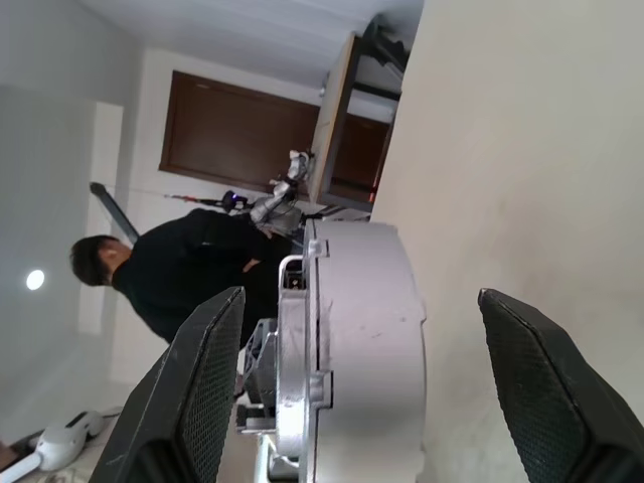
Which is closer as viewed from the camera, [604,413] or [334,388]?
[604,413]

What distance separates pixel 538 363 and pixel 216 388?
0.205 feet

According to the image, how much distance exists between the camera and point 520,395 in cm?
8.3

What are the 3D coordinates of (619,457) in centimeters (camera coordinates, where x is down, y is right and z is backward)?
(3.3, 4.6, -6.0)

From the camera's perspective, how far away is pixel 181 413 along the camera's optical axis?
6.3 centimetres

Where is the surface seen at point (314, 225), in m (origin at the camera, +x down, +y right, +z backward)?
(-0.004, -0.001, -0.120)

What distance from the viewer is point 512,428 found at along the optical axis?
8.7 cm

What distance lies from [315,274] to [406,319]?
0.03 meters

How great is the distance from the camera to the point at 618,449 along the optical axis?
0.06 metres

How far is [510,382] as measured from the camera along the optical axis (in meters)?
0.09

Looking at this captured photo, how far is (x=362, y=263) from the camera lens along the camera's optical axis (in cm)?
10.5

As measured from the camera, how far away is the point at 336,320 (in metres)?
0.09

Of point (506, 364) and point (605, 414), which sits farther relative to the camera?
point (506, 364)

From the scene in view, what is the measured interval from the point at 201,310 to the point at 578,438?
0.07 metres

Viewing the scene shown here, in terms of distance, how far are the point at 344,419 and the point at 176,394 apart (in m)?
0.04

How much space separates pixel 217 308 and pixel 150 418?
3.0 cm

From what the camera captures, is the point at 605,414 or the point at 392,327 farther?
the point at 392,327

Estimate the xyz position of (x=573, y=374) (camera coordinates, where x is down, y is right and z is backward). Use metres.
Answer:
(0.024, 0.045, -0.070)

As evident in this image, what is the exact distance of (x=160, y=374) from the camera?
0.07 meters

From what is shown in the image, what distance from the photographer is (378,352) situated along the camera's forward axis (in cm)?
9.0
